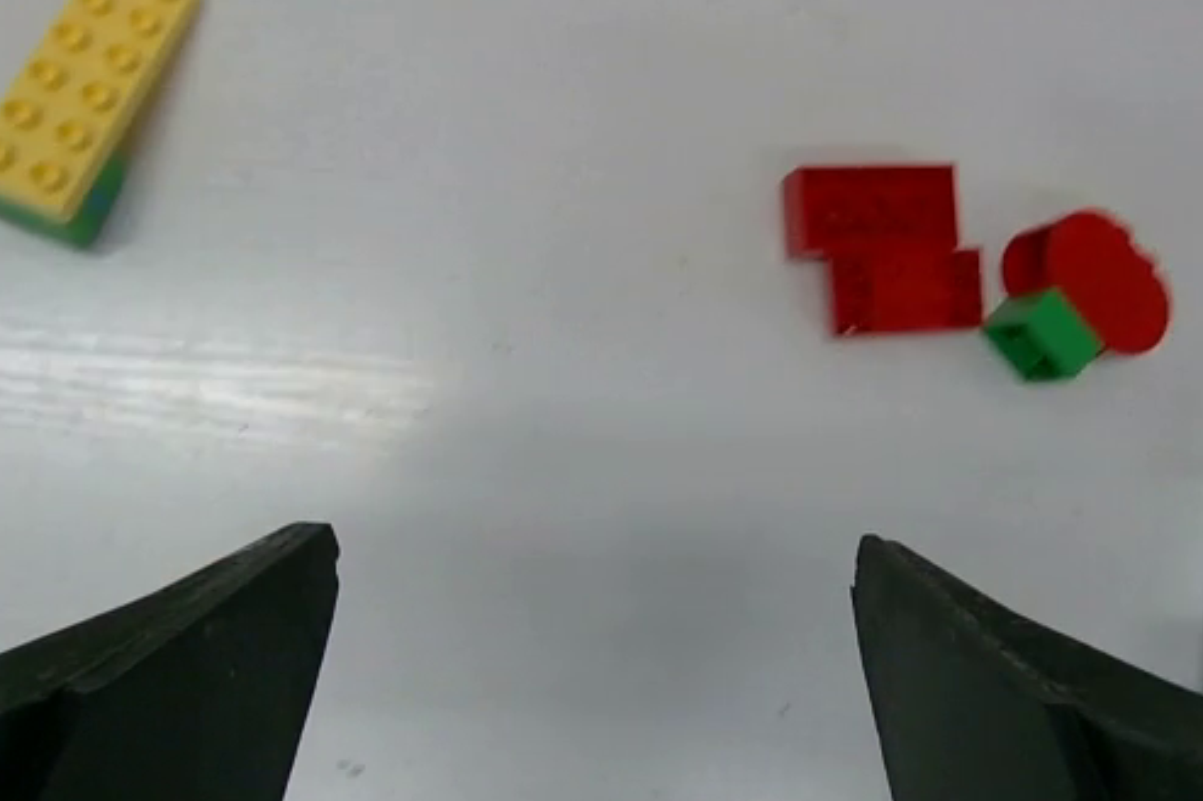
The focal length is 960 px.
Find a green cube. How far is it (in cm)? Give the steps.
Position in the image: (1043, 339)
Edge pixels: (1010, 300), (1074, 374)
Apparent size = √((1074 − 1010)² + (374 − 300)²) = 98 px
Actual size ≈ 3.8 cm
Depth = focal length × actual size / apparent size = 960 × 3.8 / 98 = 37.2 cm
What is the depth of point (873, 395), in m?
0.381
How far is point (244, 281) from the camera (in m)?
0.333
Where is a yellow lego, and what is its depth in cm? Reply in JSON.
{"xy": [52, 135], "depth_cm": 29.3}
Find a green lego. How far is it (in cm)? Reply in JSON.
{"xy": [79, 230], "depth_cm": 30.7}
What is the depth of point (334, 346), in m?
0.339
